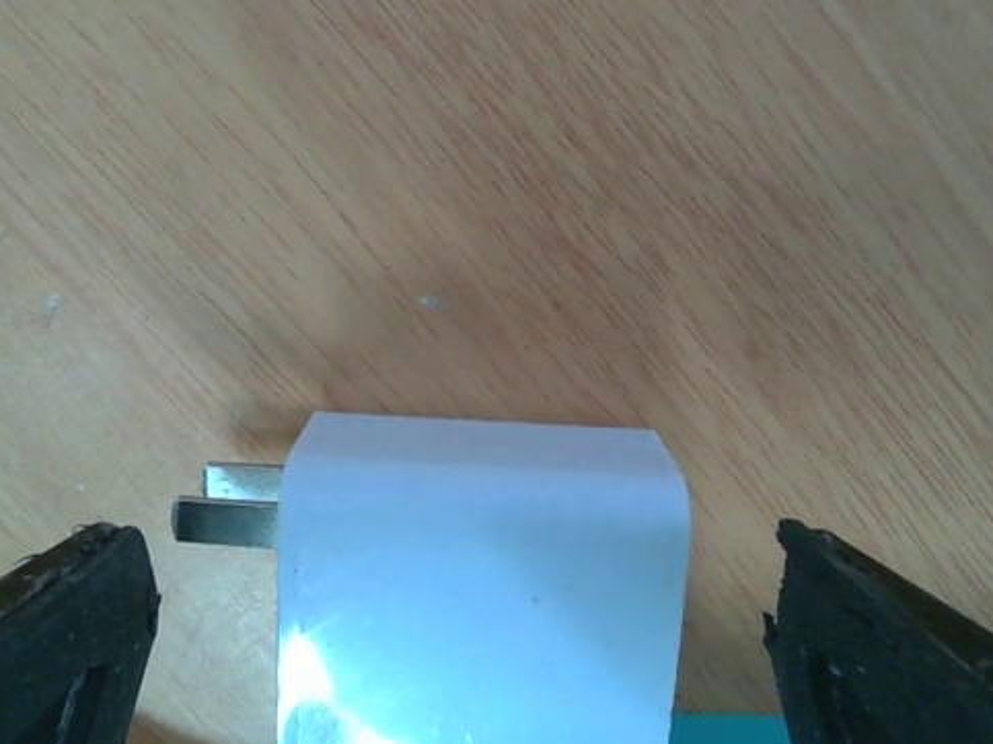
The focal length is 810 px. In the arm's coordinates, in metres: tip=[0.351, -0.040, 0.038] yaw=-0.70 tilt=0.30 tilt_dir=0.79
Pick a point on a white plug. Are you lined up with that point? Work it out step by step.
White plug: at (482, 613)
Spot straight below the gripper: (456, 564)
Offset right in the image ≈ 0.004 m
Offset up in the image ≈ -0.006 m
Image right, in the arm's axes = (cos(yaw), sin(yaw)) = (cos(-0.70), sin(-0.70)) = (0.765, -0.644)
Image up, in the arm's axes = (-sin(yaw), cos(yaw)) = (0.644, 0.765)
Move = offset right × image right + offset up × image up = 0.004 × (0.765, -0.644) + (-0.006) × (0.644, 0.765) = (-0.001, -0.007) m
New position = tip + move = (0.351, -0.040) + (-0.001, -0.007) = (0.350, -0.047) m
Distance to move = √((-0.001)² + (-0.007)²) = 0.007 m
Lined up (within 0.02 m)? 0.007 < 0.02, so yes
